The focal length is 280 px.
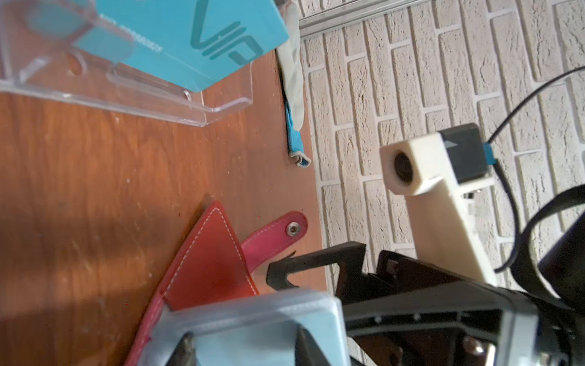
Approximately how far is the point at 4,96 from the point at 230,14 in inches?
2.75

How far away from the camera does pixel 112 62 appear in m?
0.086

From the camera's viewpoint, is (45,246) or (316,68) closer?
(45,246)

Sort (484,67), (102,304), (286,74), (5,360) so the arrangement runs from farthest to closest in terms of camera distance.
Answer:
1. (484,67)
2. (286,74)
3. (102,304)
4. (5,360)

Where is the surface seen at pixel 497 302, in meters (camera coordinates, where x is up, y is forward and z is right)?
(-0.043, 0.121, 0.078)

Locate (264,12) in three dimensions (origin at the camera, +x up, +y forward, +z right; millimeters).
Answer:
(59, 103, -11)

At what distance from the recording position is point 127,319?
0.084m

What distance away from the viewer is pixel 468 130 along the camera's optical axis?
16.6 centimetres

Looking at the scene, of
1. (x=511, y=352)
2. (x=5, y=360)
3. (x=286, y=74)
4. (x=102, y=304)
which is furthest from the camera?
(x=286, y=74)

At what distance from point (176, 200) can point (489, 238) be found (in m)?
0.666

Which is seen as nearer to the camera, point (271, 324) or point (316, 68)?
point (271, 324)

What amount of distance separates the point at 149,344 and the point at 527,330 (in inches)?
5.72

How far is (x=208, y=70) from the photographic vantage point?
0.123 metres

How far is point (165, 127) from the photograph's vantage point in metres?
0.116

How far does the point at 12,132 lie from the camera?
0.185ft

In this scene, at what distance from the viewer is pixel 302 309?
9.5cm

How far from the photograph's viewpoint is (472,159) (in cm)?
16.6

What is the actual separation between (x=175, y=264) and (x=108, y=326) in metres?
0.035

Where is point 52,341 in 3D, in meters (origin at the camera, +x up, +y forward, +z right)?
(-0.038, 0.060, -0.061)

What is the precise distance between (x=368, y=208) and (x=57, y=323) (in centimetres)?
64.3

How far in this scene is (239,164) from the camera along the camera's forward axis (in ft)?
0.649
